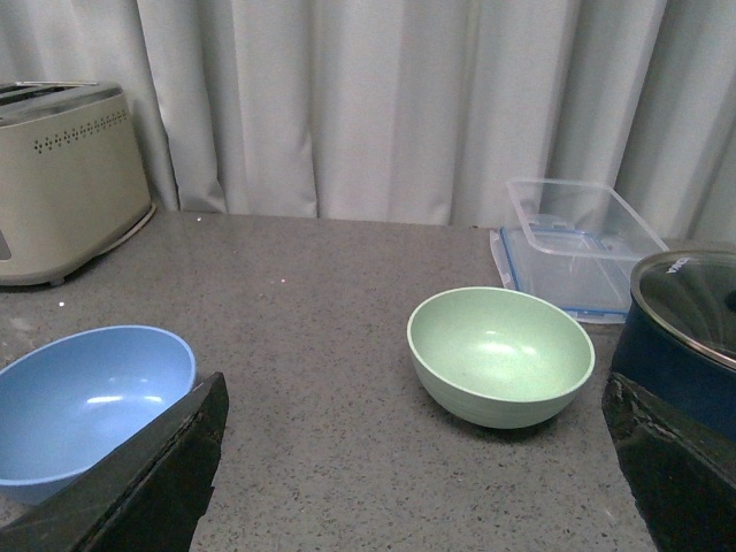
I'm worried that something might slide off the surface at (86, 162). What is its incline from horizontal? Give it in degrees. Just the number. 89
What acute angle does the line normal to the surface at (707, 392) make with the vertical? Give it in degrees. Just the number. 83
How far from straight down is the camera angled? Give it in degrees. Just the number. 60
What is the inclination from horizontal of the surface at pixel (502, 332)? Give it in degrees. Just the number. 56
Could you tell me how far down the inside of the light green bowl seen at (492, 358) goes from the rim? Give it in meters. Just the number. 0.054
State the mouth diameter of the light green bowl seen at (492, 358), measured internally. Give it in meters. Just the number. 0.132
